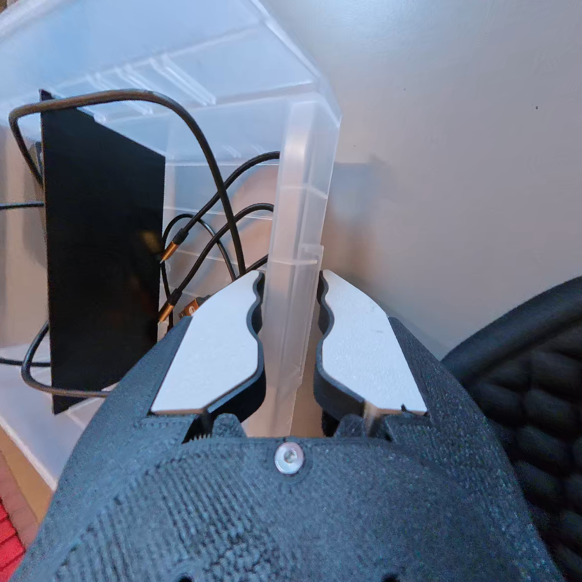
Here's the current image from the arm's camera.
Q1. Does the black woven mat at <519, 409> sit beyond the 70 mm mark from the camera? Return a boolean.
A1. True

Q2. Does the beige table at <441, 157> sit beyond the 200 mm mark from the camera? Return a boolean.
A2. False

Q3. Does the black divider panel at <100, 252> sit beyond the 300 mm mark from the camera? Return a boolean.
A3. False

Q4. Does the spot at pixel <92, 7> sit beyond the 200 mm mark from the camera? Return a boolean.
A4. False

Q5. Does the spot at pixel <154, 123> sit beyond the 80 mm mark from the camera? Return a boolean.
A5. True

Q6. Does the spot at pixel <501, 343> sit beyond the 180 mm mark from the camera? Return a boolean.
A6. False

